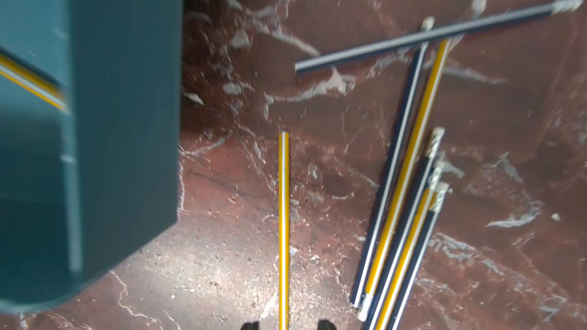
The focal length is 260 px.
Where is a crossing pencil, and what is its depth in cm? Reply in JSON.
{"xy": [437, 35], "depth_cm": 17.5}
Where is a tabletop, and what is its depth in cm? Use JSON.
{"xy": [486, 280], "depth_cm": 18.8}
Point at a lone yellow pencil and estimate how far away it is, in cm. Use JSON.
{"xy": [284, 259], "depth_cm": 19.0}
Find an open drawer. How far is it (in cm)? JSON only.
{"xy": [122, 119], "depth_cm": 7.5}
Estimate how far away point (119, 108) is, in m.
0.074
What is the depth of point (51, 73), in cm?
11.1
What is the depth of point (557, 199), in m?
0.182
